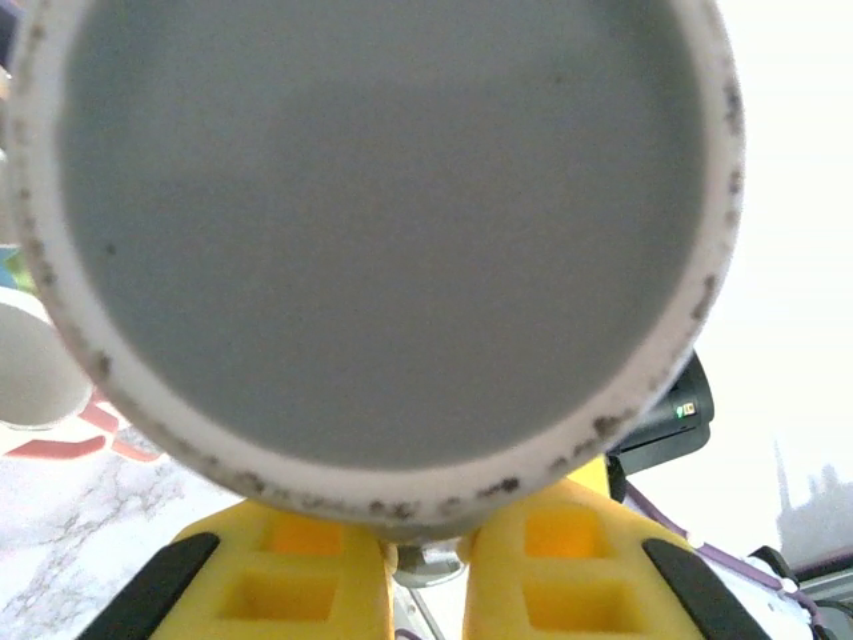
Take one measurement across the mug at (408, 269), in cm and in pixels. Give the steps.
Actual size ≈ 7.0 cm
Opposite edges: (32, 269), (725, 269)
Apparent size = 725 - 32 = 693 px
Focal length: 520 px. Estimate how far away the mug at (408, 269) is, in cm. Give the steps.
Depth = focal length × actual size / apparent size = 520 × 7.0 / 693 = 5.3 cm
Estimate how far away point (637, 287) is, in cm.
5.3
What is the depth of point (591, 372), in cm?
5.2
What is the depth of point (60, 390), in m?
0.296
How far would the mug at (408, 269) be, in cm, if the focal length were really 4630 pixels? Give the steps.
Depth = focal length × actual size / apparent size = 4630 × 7.0 / 693 = 46.8 cm
